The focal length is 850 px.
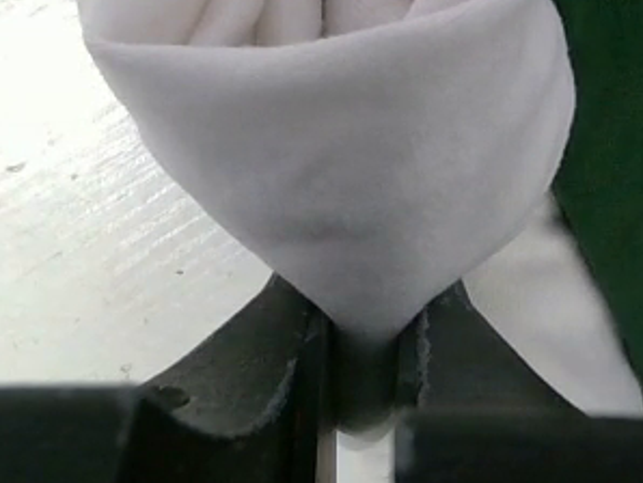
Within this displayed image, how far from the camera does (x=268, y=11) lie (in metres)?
0.114

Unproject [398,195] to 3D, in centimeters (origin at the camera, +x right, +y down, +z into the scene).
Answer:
(1.0, -0.6, 11.2)

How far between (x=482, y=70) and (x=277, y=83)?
2.6cm

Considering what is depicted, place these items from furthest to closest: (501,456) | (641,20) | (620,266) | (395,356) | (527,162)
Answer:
(620,266)
(641,20)
(527,162)
(395,356)
(501,456)

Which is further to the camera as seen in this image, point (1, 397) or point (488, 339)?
point (488, 339)

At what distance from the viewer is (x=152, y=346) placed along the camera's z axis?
0.191 m

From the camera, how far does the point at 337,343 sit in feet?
0.321

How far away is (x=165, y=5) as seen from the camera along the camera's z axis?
4.47 inches

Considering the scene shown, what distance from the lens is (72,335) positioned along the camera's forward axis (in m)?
0.186

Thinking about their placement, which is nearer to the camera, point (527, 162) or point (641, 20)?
point (527, 162)

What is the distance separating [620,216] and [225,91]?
10.1 cm

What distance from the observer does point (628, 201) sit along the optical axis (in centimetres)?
17.0

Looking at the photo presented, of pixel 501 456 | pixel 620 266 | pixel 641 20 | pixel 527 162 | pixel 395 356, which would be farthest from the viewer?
pixel 620 266

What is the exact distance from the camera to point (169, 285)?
18.1 cm

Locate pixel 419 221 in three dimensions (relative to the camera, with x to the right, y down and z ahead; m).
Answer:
(0.013, -0.003, 0.114)

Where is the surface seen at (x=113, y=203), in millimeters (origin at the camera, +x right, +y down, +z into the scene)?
(-39, -8, 166)

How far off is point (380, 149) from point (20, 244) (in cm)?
8.9

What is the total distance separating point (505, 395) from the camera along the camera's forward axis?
3.11 inches

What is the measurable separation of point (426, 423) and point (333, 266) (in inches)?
3.21

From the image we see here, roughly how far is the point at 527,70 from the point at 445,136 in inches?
0.57

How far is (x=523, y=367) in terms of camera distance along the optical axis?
0.285 feet
